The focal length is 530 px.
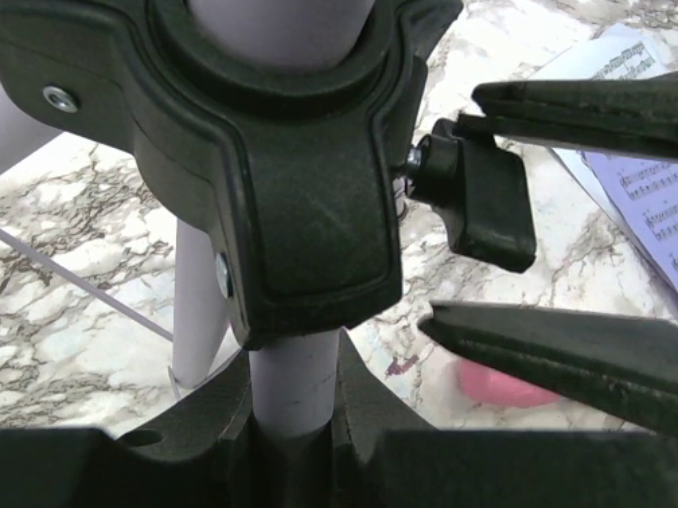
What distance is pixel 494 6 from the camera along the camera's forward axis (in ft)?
1.700

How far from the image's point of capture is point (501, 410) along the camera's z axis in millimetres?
361

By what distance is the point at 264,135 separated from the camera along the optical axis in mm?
55

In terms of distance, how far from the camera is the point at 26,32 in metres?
0.061

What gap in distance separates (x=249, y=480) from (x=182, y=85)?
0.059 metres

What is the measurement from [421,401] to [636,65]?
1.410ft

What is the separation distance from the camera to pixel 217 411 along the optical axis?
84mm

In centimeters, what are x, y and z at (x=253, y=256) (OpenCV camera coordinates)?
(-0.9, 0.0, 5.5)

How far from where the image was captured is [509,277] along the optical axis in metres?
0.404

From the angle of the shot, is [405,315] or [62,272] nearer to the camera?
[62,272]

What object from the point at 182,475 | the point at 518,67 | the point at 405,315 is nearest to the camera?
the point at 182,475

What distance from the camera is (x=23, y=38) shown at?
6.2cm

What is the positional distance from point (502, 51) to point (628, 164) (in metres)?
0.156

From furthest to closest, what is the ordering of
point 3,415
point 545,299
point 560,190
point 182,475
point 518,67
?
point 518,67 > point 560,190 > point 545,299 > point 3,415 > point 182,475

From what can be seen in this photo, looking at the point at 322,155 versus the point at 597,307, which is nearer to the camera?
the point at 322,155

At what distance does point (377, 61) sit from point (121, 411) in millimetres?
287

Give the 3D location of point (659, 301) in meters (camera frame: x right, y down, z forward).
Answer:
(0.269, 0.040, 0.442)

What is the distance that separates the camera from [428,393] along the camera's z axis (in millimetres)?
350

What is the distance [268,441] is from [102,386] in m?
0.246

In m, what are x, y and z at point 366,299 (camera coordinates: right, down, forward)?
(0.003, 0.005, 0.059)

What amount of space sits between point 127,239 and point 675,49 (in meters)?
0.601

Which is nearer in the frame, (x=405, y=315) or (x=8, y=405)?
(x=8, y=405)

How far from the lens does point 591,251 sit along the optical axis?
1.441ft
